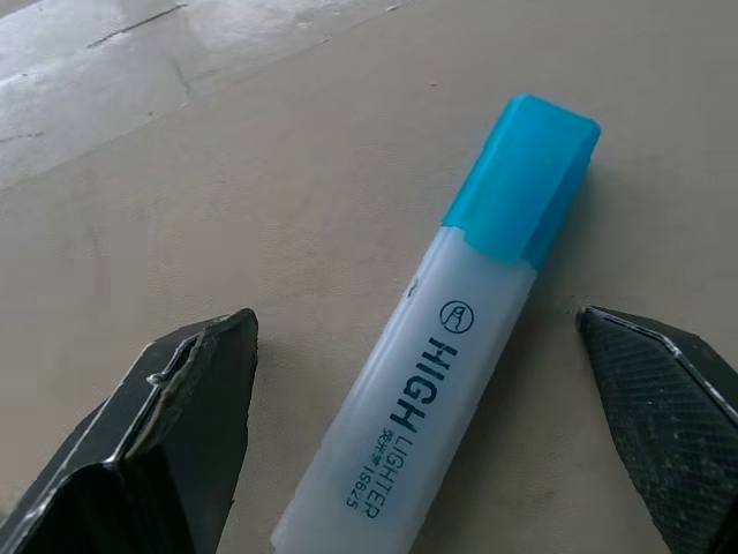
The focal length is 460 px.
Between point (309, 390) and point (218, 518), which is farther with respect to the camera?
point (309, 390)

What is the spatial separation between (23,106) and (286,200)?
0.092 meters

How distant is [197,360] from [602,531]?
81 millimetres

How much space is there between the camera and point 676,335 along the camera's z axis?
0.073 meters

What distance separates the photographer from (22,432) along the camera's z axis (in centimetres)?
10.1

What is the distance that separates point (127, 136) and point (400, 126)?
0.077m

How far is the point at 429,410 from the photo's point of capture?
0.081 metres

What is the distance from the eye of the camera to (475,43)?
0.405 ft

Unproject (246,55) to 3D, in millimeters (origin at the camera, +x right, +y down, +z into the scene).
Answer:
(-35, -65, 132)

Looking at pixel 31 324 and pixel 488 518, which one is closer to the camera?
pixel 488 518

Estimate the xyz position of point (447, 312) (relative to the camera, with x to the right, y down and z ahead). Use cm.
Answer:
(1.6, 0.6, 8.6)

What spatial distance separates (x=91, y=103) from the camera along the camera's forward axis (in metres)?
0.133

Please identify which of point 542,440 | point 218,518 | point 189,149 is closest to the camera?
point 218,518

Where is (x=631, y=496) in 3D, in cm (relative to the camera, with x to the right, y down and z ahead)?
(5.2, 4.2, 8.7)

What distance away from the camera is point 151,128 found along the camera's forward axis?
0.417 ft

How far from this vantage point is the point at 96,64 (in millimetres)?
138

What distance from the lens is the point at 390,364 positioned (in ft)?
0.278

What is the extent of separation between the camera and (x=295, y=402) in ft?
0.325

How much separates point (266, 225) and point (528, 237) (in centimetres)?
6.2

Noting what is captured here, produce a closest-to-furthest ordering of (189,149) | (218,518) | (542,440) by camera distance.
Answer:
(218,518) → (542,440) → (189,149)

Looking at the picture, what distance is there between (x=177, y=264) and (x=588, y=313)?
9.5 cm

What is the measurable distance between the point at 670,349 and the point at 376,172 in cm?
7.4

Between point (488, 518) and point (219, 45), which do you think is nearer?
point (488, 518)
